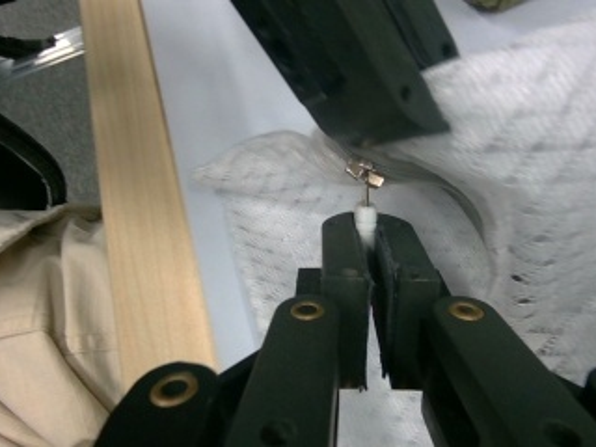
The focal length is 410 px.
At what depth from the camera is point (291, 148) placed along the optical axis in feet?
0.476

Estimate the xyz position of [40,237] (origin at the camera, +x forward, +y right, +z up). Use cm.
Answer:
(23.4, -14.2, -0.8)

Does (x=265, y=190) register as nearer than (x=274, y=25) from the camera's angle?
No

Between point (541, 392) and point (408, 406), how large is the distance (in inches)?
3.07

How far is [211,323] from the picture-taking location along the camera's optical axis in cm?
13.9

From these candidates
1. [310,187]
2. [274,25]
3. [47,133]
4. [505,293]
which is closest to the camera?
[274,25]

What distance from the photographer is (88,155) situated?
3.511 ft

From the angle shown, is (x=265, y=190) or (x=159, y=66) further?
(x=159, y=66)

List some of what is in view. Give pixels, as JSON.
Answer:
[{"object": "small metal slider", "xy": [364, 172]}]

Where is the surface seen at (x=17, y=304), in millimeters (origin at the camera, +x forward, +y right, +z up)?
(195, -128, -37)

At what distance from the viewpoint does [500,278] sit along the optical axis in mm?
114

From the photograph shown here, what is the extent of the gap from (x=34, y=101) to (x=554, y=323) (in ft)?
4.588

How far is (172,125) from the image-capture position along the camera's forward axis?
17.1 cm

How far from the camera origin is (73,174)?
3.507 feet

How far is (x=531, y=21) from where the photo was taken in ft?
0.481

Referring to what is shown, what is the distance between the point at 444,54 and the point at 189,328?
132 mm

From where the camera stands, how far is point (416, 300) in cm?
6.5

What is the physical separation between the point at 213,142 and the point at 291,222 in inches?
1.92
